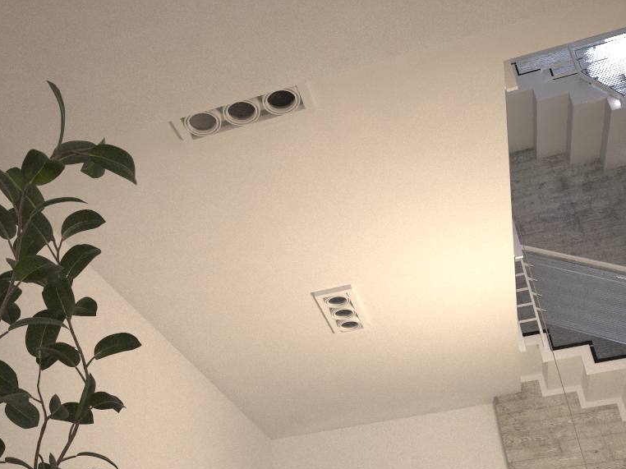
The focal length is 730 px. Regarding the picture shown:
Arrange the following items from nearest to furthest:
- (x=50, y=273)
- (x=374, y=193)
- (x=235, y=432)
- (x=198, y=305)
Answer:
1. (x=50, y=273)
2. (x=374, y=193)
3. (x=198, y=305)
4. (x=235, y=432)

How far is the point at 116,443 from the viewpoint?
415cm

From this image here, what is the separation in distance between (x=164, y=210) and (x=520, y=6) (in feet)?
6.76

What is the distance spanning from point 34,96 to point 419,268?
2636 mm

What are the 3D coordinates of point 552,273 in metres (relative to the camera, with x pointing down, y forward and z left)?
(0.34, 6.33, -2.04)

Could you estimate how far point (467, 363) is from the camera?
6091 millimetres

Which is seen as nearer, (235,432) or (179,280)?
(179,280)

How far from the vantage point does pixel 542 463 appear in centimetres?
634

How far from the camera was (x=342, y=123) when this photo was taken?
3.58 meters

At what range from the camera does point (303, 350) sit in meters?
5.61

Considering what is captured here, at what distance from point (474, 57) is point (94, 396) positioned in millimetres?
2162

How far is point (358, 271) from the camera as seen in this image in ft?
15.5

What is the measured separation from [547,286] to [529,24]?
3514 millimetres

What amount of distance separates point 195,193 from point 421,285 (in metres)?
1.80

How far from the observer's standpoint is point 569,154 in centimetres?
781

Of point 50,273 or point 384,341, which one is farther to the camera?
point 384,341

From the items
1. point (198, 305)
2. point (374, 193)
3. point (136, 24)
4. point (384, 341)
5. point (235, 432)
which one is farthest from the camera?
point (235, 432)

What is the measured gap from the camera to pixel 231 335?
5297mm

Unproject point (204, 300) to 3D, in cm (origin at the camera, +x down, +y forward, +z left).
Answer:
(44, 484, 73)

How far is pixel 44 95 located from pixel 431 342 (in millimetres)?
3620

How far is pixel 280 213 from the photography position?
162 inches

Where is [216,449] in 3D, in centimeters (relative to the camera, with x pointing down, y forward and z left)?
(173, 572, 78)

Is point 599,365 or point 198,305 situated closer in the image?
point 198,305
